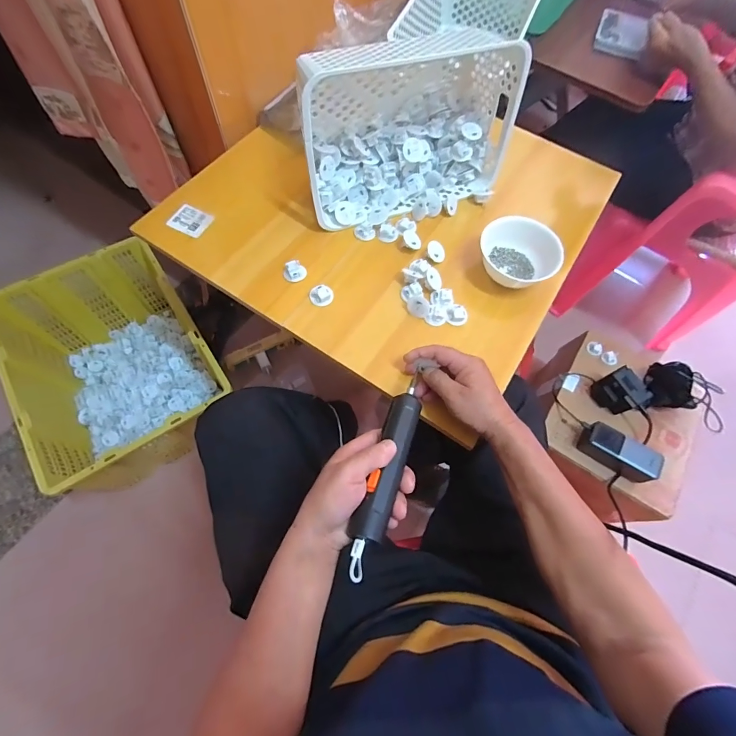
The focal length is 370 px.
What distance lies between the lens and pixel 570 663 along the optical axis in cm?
38.7

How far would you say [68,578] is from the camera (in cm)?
82.3

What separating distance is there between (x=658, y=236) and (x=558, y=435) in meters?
0.507

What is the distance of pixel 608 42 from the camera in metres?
0.759

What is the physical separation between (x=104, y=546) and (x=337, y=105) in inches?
40.07

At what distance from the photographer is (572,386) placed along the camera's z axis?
0.794 metres

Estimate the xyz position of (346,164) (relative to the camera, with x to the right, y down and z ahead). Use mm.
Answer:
(-33, -311, 571)

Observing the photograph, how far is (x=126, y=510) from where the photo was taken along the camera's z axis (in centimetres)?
87.9

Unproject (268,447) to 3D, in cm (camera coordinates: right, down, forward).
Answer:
(-12.7, 10.2, 48.1)

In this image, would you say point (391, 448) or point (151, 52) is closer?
point (391, 448)

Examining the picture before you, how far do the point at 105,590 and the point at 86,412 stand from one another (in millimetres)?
401

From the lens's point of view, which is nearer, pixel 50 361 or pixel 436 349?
pixel 436 349

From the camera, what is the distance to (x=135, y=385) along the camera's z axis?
882 millimetres

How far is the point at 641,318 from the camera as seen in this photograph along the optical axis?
1243mm

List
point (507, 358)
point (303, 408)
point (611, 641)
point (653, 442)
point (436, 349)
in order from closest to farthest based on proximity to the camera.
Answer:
point (611, 641)
point (436, 349)
point (507, 358)
point (303, 408)
point (653, 442)

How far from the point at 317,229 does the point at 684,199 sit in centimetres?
73.8

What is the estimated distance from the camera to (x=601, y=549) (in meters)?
0.345

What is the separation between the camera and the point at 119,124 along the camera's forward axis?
664 mm

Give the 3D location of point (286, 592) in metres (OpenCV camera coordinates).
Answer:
(-0.071, 0.195, 0.325)

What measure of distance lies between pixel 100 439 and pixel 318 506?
2.371ft

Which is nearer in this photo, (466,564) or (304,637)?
(304,637)

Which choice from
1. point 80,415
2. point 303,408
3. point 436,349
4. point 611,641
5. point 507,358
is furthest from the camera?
point 80,415

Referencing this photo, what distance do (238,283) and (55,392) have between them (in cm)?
60.3
